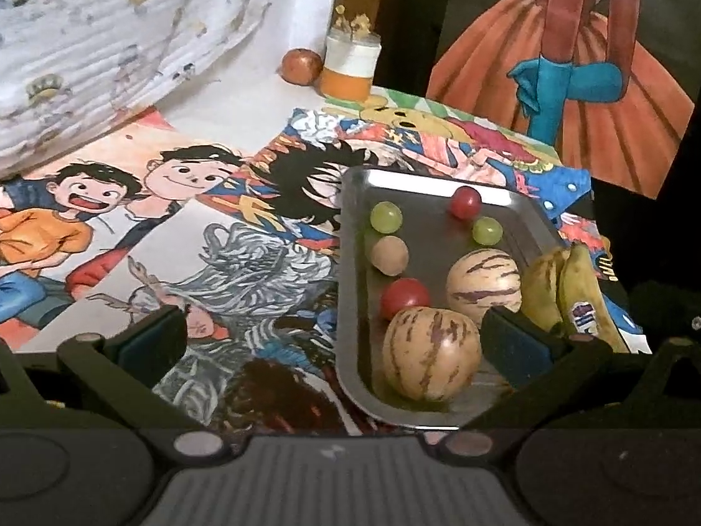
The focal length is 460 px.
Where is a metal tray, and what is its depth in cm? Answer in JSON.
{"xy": [438, 239], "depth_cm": 38.1}
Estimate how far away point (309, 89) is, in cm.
72.7
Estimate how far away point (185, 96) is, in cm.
53.4
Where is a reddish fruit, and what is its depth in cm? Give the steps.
Pixel: (403, 293)
Opposite edges: (380, 304), (426, 288)
Apparent span = √((426 - 380)² + (304 - 288)²) = 49 px
Actual span ≈ 3.0 cm
Depth = focal length × actual span / apparent span = 460 × 3.0 / 49 = 28.2 cm
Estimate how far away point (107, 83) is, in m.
0.353
